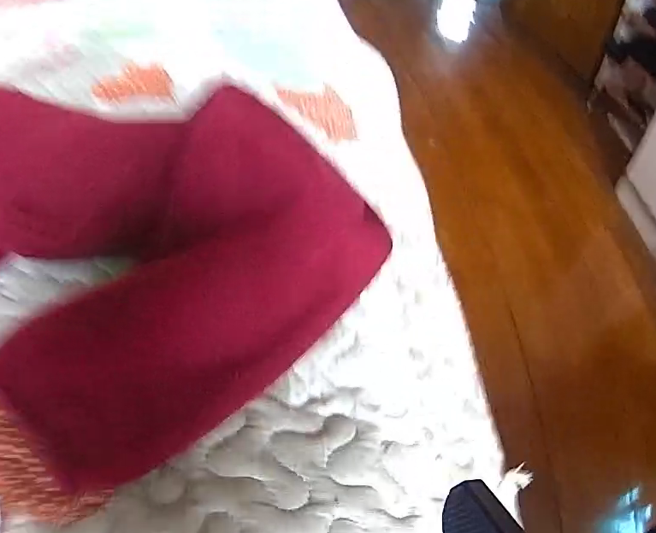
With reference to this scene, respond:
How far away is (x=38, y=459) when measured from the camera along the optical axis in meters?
0.167

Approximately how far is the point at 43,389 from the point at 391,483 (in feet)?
0.491

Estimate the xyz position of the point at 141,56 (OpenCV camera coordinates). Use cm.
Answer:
(-14.4, -17.8, 39.3)

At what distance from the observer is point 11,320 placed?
0.684 ft

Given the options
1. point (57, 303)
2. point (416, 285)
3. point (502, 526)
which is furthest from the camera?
point (416, 285)

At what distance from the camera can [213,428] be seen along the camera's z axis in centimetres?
19.8

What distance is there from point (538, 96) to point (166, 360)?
2.296 m

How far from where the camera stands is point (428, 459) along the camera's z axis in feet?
0.730

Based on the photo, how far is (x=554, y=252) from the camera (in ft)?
4.573

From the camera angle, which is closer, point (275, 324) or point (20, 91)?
point (275, 324)

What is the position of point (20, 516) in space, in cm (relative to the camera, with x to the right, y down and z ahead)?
(-10.8, 9.0, 15.0)

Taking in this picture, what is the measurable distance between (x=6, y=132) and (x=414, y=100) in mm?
1678

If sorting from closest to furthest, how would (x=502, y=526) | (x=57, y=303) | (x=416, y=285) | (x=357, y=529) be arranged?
(x=502, y=526) → (x=357, y=529) → (x=57, y=303) → (x=416, y=285)

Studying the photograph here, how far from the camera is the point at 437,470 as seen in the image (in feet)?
0.722

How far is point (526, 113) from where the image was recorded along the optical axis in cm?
195.3

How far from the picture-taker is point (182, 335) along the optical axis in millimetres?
209

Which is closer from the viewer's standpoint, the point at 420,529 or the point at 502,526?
the point at 502,526

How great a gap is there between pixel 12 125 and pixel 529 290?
121.6 cm

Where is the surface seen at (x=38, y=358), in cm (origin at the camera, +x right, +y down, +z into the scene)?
(-11.8, 3.6, 19.1)

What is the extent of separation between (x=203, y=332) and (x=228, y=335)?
0.011 m

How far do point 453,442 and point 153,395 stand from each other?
0.459ft

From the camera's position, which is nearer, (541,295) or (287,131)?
(287,131)

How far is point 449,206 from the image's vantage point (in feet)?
4.673
